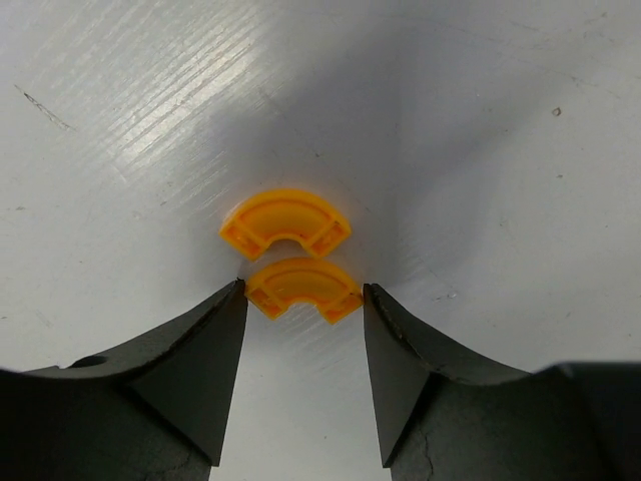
<question>I'd like the distance from the camera to the spot at pixel (602, 39). A rough figure will do. Reply in plain English.</question>
<answer>The spot at pixel (602, 39) appears at a camera distance of 11 cm.</answer>
<question>please estimate depth for the spot at pixel (219, 440)
A rough figure will do. Reply in plain English.</question>
<answer>From the lens, the spot at pixel (219, 440) is about 11 cm away.</answer>
<question>So is the spot at pixel (561, 239) further from the camera than 6.7 cm, would you say?</question>
<answer>Yep.</answer>
<question>please estimate depth for the spot at pixel (20, 20)
A rough figure will do. Reply in plain English.</question>
<answer>The distance between the camera and the spot at pixel (20, 20) comes out to 11 cm.</answer>
<question>Report the point-to-point distance between the spot at pixel (561, 239) and the spot at pixel (219, 440). A rough figure will do. Reply in plain English.</question>
<answer>The estimated distance from the spot at pixel (219, 440) to the spot at pixel (561, 239) is 14 cm.</answer>
<question>What's the camera depth reading for the spot at pixel (157, 439)? A rough figure will do. Reply in plain English.</question>
<answer>The camera is separated from the spot at pixel (157, 439) by 7 cm.</answer>
<question>Let me know the depth of the spot at pixel (393, 461). A rough figure will do. Reply in plain English.</question>
<answer>The scene depth at the spot at pixel (393, 461) is 10 cm.</answer>
<question>What's the distance from my viewpoint to the spot at pixel (308, 211)? A rough figure will do. Reply in plain English.</question>
<answer>The spot at pixel (308, 211) sits 13 cm from the camera.</answer>
